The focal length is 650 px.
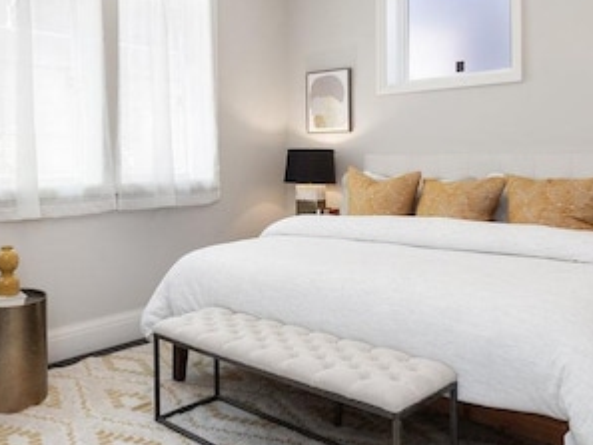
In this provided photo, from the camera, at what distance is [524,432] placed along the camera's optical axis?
7.01 feet

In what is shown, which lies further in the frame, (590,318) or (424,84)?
(424,84)

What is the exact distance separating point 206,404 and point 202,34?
8.45ft

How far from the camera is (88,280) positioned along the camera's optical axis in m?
3.71

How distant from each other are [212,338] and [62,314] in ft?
4.92

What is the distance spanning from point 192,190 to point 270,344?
7.06 feet

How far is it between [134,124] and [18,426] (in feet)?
6.59

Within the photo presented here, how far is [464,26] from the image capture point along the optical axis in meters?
4.68

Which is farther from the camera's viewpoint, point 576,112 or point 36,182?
point 576,112

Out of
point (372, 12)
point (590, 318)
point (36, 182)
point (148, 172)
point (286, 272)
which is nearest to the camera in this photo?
point (590, 318)

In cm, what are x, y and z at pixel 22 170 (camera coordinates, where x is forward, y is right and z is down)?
(324, -143, -28)

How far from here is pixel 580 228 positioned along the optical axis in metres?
3.47

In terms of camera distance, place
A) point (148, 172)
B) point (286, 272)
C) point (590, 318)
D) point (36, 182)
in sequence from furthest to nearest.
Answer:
point (148, 172)
point (36, 182)
point (286, 272)
point (590, 318)

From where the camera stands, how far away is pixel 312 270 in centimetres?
275

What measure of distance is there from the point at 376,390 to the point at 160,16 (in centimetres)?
296

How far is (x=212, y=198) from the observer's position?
450 cm

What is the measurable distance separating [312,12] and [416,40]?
0.80m

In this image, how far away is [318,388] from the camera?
82.0 inches

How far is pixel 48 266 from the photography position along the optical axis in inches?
137

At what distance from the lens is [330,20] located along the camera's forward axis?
5017 mm

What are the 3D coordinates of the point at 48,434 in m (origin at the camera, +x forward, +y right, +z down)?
(2.52, -1.03, 0.89)

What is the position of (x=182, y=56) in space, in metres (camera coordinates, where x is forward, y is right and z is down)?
(4.26, -0.75, -1.07)

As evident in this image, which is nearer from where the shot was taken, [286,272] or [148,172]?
[286,272]
